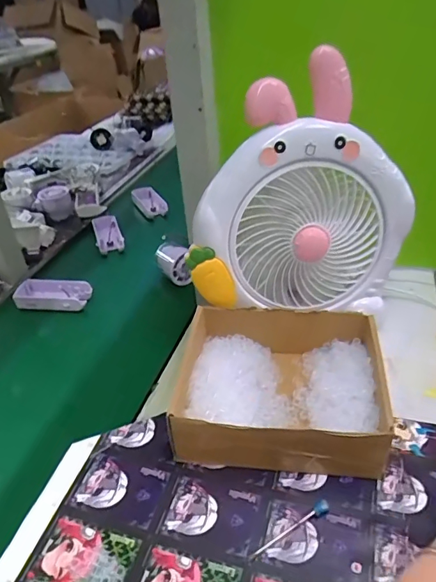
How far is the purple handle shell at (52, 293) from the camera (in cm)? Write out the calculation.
Edge pixels: (13, 293), (91, 296)
Real size ≈ 12.0 cm
Apparent size = √((91 - 13)² + (296 - 293)²) = 78 px
Focal length ≈ 460 px
Depth = focal length × real size / apparent size = 460 × 12.0 / 78 = 70.8 cm
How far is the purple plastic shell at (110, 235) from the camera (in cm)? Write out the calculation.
Edge pixels: (104, 215), (112, 251)
Real size ≈ 6.8 cm
Apparent size = √((112 - 104)² + (251 - 215)²) = 37 px
Depth = focal length × real size / apparent size = 460 × 6.8 / 37 = 84.5 cm
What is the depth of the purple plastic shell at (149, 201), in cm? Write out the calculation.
Edge pixels: (137, 188), (163, 216)
Real size ≈ 7.9 cm
Apparent size = √((163 - 137)² + (216 - 188)²) = 38 px
Depth = focal length × real size / apparent size = 460 × 7.9 / 38 = 95.6 cm
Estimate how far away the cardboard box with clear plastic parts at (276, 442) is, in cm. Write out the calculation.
Edge pixels: (168, 411), (392, 411)
Real size ≈ 24.5 cm
Apparent size = 392 - 168 = 224 px
Depth = focal length × real size / apparent size = 460 × 24.5 / 224 = 50.3 cm
